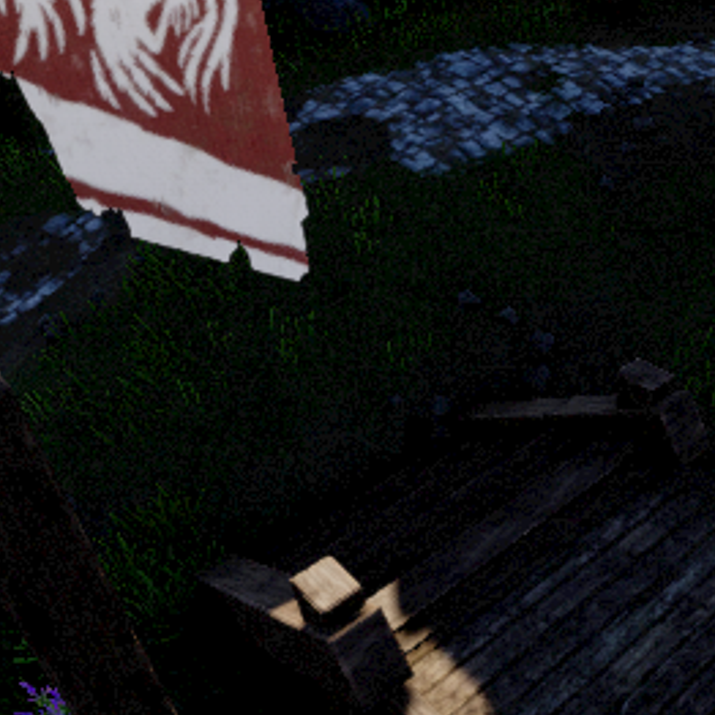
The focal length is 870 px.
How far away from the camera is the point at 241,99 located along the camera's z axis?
122 inches

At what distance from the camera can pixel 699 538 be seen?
594cm

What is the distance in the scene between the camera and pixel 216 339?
32.9 ft

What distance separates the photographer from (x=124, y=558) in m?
8.33

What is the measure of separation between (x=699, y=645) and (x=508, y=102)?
911 centimetres

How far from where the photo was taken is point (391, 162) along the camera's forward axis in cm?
1172

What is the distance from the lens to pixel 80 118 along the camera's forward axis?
2861 mm

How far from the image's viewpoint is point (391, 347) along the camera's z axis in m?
9.70

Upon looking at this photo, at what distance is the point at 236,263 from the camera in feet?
34.2

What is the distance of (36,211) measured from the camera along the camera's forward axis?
14.5m

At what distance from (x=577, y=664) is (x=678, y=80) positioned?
10.2 metres

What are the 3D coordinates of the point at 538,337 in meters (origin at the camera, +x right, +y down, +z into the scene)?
(2.14, -0.23, 9.85)

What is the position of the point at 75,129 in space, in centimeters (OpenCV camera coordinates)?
(-79, -67, 286)

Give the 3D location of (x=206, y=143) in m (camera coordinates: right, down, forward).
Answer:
(-0.46, -0.70, 3.09)

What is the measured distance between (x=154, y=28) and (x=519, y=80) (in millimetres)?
10942

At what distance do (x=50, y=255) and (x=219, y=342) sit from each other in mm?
4423
